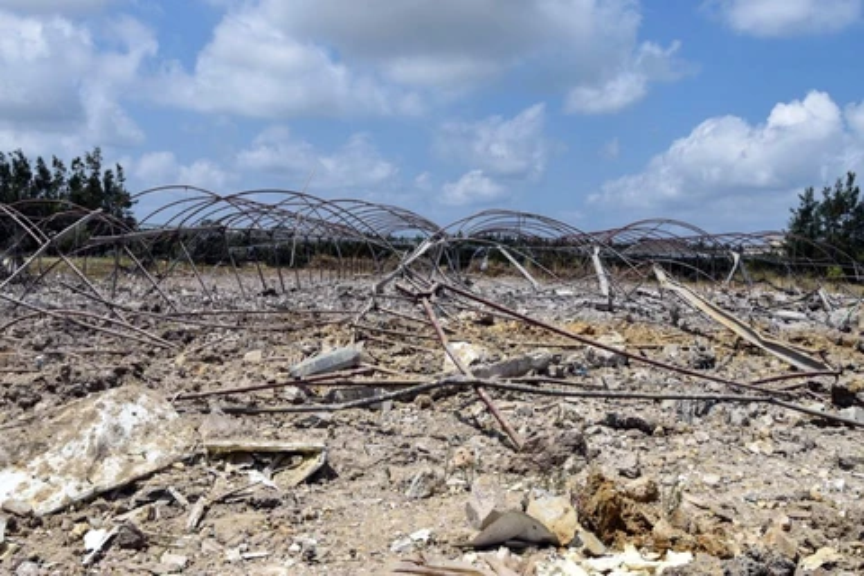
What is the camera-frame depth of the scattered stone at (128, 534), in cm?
339.3
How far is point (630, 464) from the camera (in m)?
4.20
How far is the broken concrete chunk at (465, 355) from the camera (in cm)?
621.5
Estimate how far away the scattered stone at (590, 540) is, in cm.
325.8
